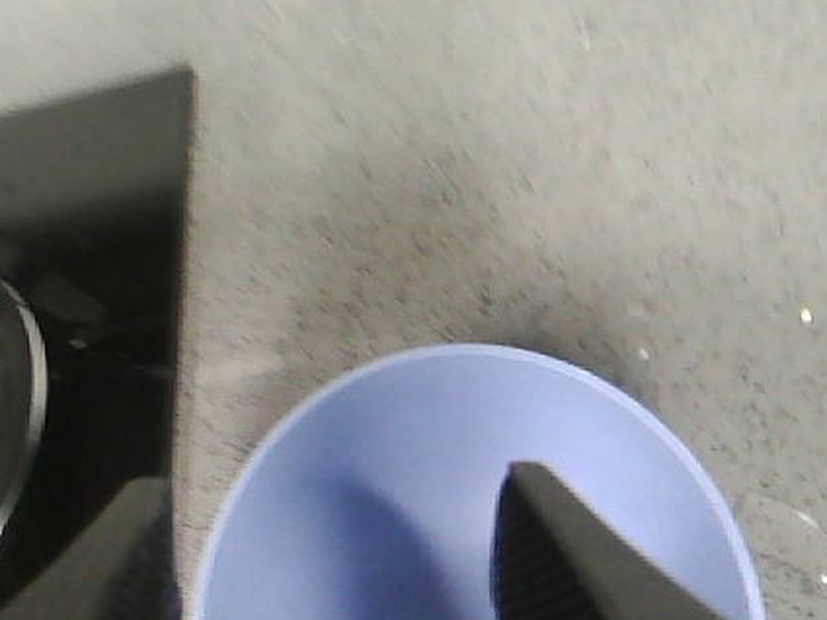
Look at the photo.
> The light blue bowl at (410, 554): still ahead of the fingertips after they advance 7 centimeters in the direction they face?
A) No
B) Yes
B)
> Exercise: find the lateral displacement from the fingertips to the light blue bowl at (410, 554).
A) 2.5 centimeters left
B) 2.5 centimeters right
B)
> End effector frame, image vertical: up or down toward the light blue bowl at (410, 554)?
A) up
B) down
B)
